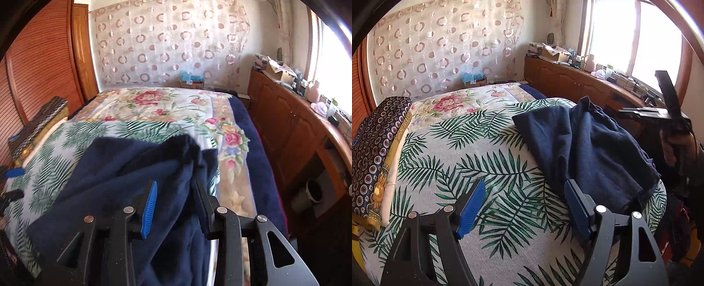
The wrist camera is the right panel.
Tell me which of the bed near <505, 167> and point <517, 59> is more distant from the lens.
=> Point <517, 59>
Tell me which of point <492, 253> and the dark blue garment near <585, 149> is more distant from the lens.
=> The dark blue garment near <585, 149>
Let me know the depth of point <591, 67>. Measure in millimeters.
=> About 1203 mm
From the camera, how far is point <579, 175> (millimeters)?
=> About 179 mm
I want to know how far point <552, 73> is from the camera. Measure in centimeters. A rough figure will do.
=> About 146 cm
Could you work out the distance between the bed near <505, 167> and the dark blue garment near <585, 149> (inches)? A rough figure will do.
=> About 5 in
